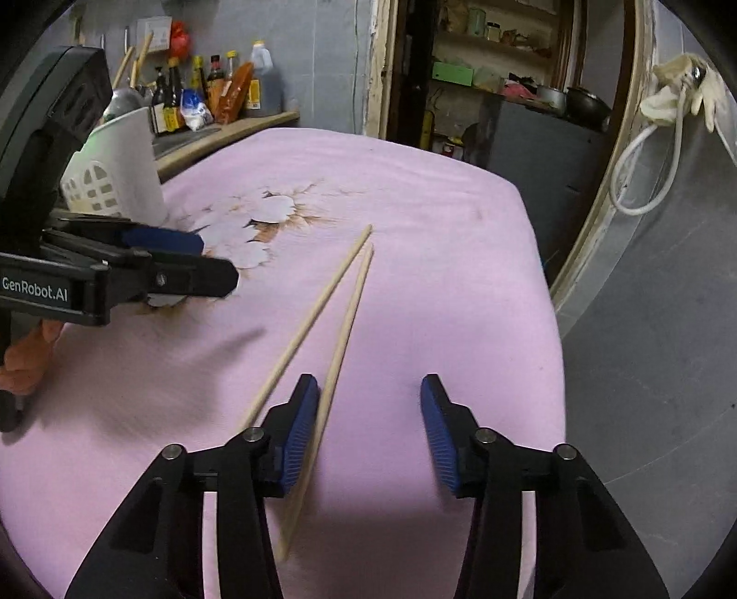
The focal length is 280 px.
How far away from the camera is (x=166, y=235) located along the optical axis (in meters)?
0.145

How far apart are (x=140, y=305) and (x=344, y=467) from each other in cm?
17.1

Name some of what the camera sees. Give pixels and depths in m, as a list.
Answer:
- pink flowered cloth [438, 257]: 0.203 m

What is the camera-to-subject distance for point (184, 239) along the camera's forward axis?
156mm

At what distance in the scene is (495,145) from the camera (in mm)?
863

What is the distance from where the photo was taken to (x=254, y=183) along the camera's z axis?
285 millimetres

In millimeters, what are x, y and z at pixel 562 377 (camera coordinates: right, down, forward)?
(118, 42, 136)

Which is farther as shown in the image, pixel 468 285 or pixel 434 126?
pixel 434 126

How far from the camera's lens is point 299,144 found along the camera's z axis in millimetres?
373

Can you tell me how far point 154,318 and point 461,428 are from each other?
7.33 inches

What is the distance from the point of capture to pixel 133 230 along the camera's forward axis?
0.418 feet

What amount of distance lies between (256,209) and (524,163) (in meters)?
1.064

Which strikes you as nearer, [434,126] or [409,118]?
[409,118]

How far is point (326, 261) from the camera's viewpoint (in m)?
0.198

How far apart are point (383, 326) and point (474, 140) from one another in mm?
1572

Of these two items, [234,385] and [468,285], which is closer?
[234,385]

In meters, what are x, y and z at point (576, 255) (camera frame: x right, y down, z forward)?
(0.684, -0.170, 0.720)

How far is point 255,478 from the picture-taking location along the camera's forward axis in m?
0.063
